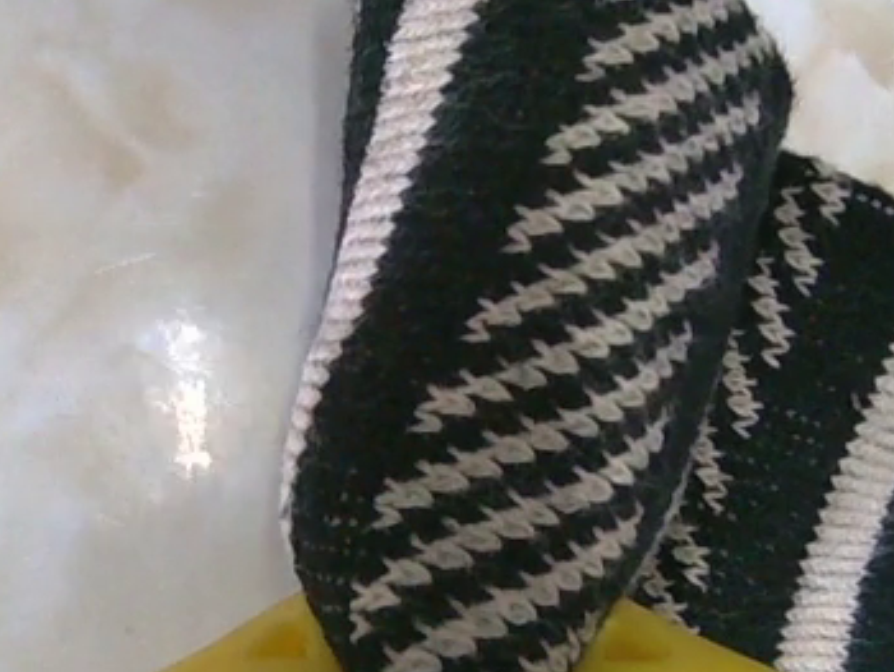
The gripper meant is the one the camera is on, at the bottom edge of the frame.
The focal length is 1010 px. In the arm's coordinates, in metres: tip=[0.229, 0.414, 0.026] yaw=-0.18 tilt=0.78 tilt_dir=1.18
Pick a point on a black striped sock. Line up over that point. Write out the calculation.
Black striped sock: pixel (558, 246)
Where the gripper would land: (376, 651)
Error right in the picture ≈ 0.006 m
Error up in the picture ≈ 0.032 m
Picture right, in the arm's axes = (cos(yaw), sin(yaw)) = (cos(-0.18), sin(-0.18)) = (0.984, -0.179)
Picture up, in the arm's axes = (-sin(yaw), cos(yaw)) = (0.179, 0.984)
Move = error right × picture right + error up × picture up = 0.006 × (0.984, -0.179) + 0.032 × (0.179, 0.984) = (0.012, 0.030) m
Target = tip + move = (0.229, 0.414) + (0.012, 0.030) = (0.241, 0.444) m
Distance to move = √(0.012² + 0.030²) = 0.032 m
Lined up already (within 0.02 m)? 0.032 ≥ 0.02, so no
